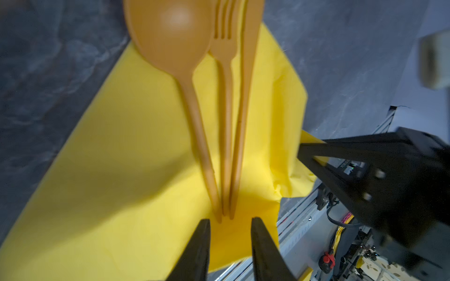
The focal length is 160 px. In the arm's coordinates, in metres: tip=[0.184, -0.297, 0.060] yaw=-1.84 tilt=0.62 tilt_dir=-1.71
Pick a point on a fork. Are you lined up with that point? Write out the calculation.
Fork: pixel (224, 43)
Where the gripper would land if lowered straight down: (195, 189)
Error right in the image ~ 0.024 m
Error up in the image ~ 0.096 m
Image right, in the arm's axes = (cos(yaw), sin(yaw)) = (cos(-1.84), sin(-1.84)) = (-0.266, -0.964)
Image up, in the arm's axes = (-sin(yaw), cos(yaw)) = (0.964, -0.266)
Move = error right * image right + error up * image up = 0.024 * (-0.266, -0.964) + 0.096 * (0.964, -0.266) = (0.086, -0.049) m
Goal = tip + move = (0.184, -0.297) + (0.086, -0.049) = (0.270, -0.346) m
Distance to move = sqrt(0.086**2 + (-0.049)**2) = 0.099 m
Lined up (within 0.02 m)? 0.099 >= 0.02, so no
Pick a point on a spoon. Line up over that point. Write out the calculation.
Spoon: pixel (171, 26)
Where the gripper would land if lowered straight down: (195, 189)
Error right in the image ~ -0.009 m
Error up in the image ~ 0.100 m
Image right, in the arm's axes = (cos(yaw), sin(yaw)) = (cos(-1.84), sin(-1.84)) = (-0.266, -0.964)
Image up, in the arm's axes = (-sin(yaw), cos(yaw)) = (0.964, -0.266)
Move = error right * image right + error up * image up = -0.009 * (-0.266, -0.964) + 0.100 * (0.964, -0.266) = (0.099, -0.018) m
Goal = tip + move = (0.184, -0.297) + (0.099, -0.018) = (0.283, -0.315) m
Distance to move = sqrt(0.099**2 + (-0.018)**2) = 0.101 m
Lined up already (within 0.02 m)? 0.101 >= 0.02, so no
